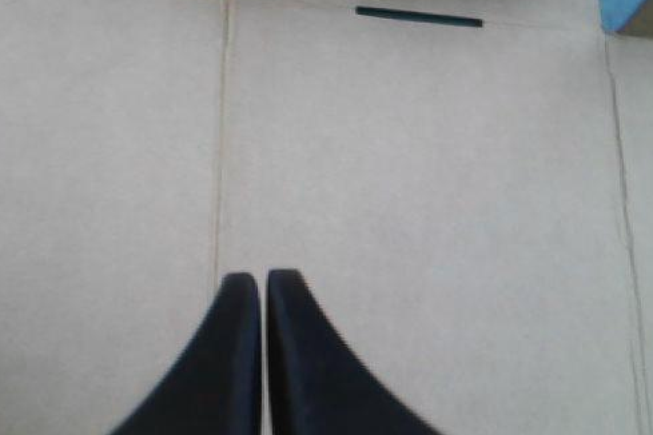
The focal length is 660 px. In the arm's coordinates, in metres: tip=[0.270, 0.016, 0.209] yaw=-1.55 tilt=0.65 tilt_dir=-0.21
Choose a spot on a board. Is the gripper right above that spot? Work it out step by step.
Board: at (409, 195)
Going straight down, the gripper lands at: (202, 327)
Offset right in the image ~ 0.085 m
Offset up in the image ~ 0.050 m
Image right, in the arm's axes = (cos(yaw), sin(yaw)) = (cos(-1.55), sin(-1.55)) = (0.021, -1.000)
Image up, in the arm's axes = (-sin(yaw), cos(yaw)) = (1.000, 0.021)
Move = offset right * image right + offset up * image up = 0.085 * (0.021, -1.000) + 0.050 * (1.000, 0.021) = (0.052, -0.084) m
Goal = tip + move = (0.270, 0.016) + (0.052, -0.084) = (0.322, -0.068) m
Distance to move = sqrt(0.052**2 + (-0.084)**2) = 0.099 m
Lined up (within 0.02 m)? 0.099 >= 0.02, so no
